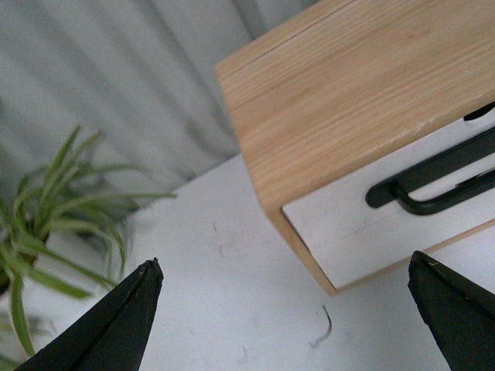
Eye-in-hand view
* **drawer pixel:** column 348, row 224
